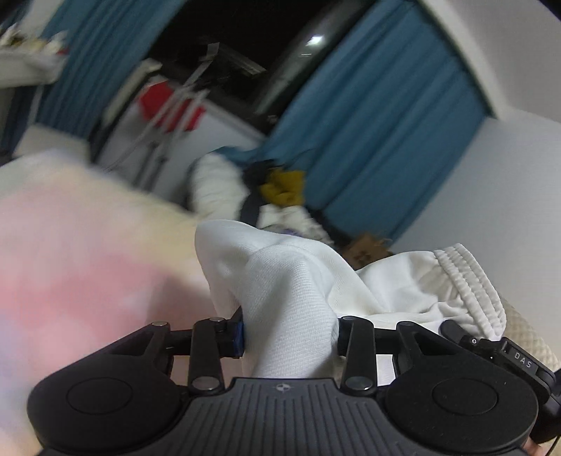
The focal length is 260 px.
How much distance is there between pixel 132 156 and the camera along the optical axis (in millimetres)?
1362

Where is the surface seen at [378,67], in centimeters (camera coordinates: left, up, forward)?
(-65.8, 124.2, 142.7)

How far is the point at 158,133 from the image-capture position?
131.2 centimetres

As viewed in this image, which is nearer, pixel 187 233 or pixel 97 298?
pixel 97 298

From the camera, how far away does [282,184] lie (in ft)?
4.577

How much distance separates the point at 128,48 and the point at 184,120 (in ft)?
2.308

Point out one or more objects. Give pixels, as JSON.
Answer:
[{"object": "white garment", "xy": [291, 281]}]

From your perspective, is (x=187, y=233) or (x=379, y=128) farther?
(x=379, y=128)

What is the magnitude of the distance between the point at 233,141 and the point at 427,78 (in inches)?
62.62

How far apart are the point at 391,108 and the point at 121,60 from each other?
184.3cm

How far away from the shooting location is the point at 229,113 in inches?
59.43

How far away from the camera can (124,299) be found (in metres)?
0.354

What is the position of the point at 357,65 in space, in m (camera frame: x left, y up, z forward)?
(-0.488, 1.190, 1.374)

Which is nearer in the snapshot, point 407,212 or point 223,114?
point 223,114

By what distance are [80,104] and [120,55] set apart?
1.307 ft

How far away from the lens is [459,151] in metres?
1.882

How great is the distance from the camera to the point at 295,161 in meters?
1.632

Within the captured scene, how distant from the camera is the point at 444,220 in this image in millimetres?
1860
